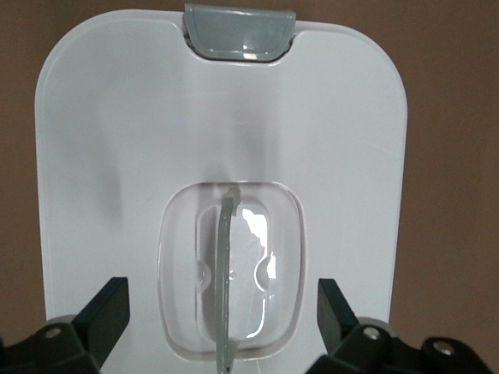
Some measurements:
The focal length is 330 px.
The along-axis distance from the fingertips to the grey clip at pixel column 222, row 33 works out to 4 cm.
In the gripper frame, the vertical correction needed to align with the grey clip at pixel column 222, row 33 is 14 cm up.
